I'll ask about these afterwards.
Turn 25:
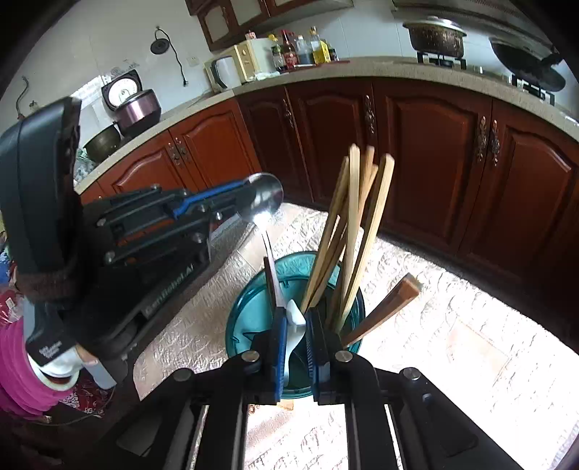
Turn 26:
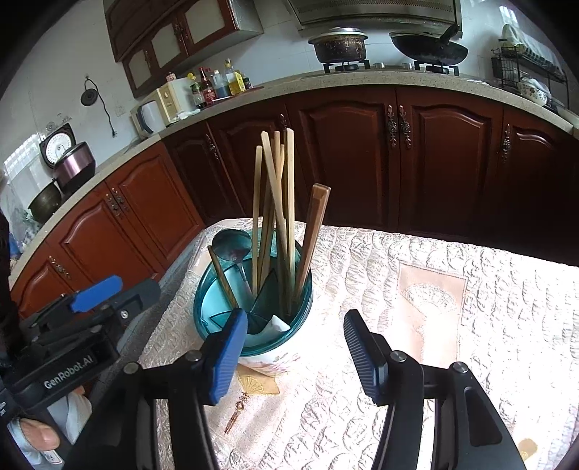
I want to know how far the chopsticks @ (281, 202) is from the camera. 0.188 metres
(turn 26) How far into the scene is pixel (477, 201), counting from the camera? 0.627 metres
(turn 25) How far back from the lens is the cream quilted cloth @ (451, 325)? 0.206 metres
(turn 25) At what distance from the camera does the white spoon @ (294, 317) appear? 0.122 metres
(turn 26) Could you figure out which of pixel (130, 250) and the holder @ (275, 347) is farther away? Pixel (130, 250)
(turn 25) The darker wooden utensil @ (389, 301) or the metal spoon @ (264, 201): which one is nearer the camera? The darker wooden utensil
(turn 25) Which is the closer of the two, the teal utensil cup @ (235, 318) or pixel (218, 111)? The teal utensil cup @ (235, 318)
